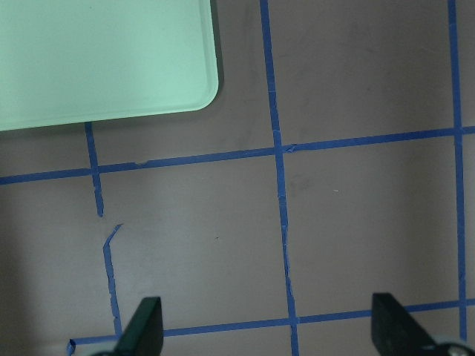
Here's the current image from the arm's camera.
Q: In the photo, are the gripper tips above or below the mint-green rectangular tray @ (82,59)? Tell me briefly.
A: The gripper tips appear below the mint-green rectangular tray @ (82,59) in the photo.
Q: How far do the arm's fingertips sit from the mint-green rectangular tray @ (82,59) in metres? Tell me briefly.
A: It's 0.405 m.
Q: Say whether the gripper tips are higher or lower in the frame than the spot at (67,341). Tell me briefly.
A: In the frame, the gripper tips appear higher than the spot at (67,341).
